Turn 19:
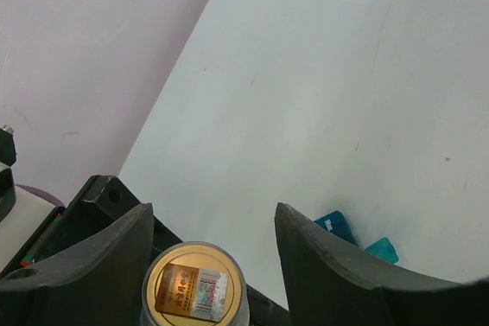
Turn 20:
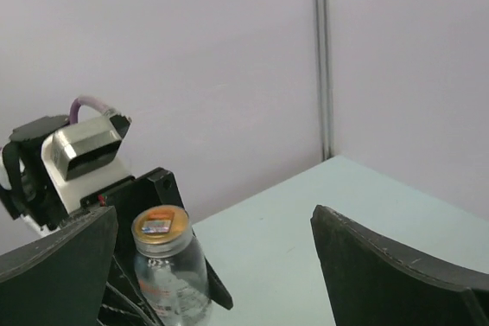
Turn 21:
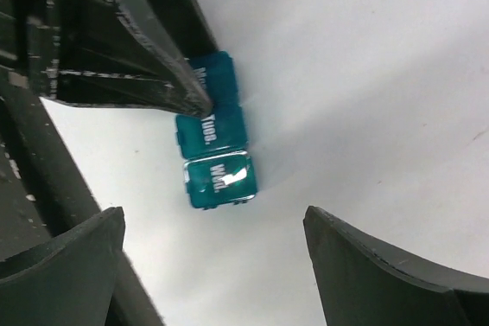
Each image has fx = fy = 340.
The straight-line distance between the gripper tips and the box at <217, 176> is 5.1 centimetres.
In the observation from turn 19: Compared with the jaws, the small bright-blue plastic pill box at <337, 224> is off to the right.
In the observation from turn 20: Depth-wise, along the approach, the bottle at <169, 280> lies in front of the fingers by 0.6 centimetres.
